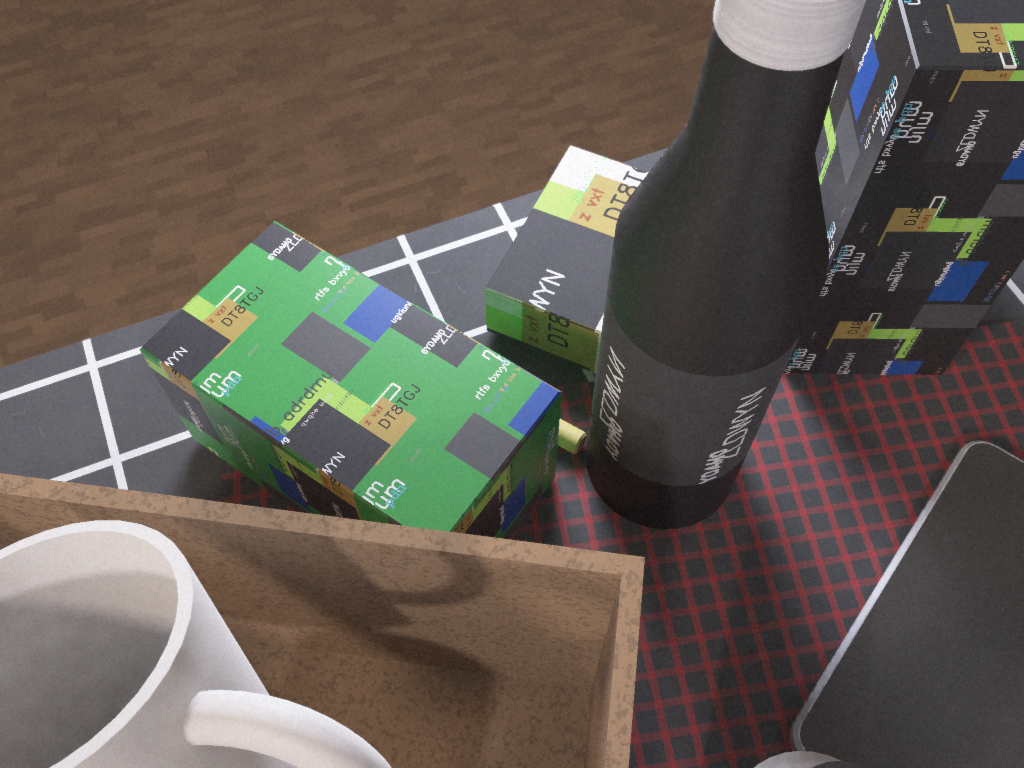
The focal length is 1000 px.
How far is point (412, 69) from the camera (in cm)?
182.7
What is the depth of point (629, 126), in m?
1.753
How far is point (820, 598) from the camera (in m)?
0.372
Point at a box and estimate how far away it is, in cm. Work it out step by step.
Position in the image: (355, 396)
Edge pixels: (185, 306), (529, 511)
Apparent size = √((529 − 185)² + (511 − 306)²) = 400 px
Actual size ≈ 14.6 cm
Distance = focal length × actual size ÷ apparent size = 1000 × 14.6 ÷ 400 = 36.5 cm
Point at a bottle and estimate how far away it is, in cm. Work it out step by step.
Position in the image: (717, 265)
Edge pixels: (613, 243), (826, 273)
Apparent size = √((826 − 613)² + (273 − 243)²) = 215 px
Actual size ≈ 5.8 cm
Distance = focal length × actual size ÷ apparent size = 1000 × 5.8 ÷ 215 = 27.0 cm
